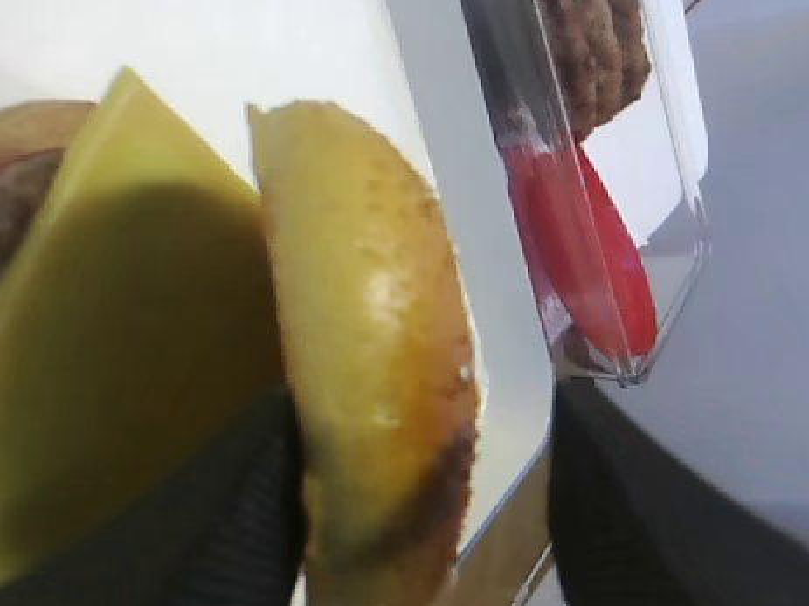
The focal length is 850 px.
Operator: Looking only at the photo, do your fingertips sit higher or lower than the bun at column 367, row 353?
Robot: lower
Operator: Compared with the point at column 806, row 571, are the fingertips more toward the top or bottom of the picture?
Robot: top
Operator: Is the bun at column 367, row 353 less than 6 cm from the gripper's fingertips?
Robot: yes
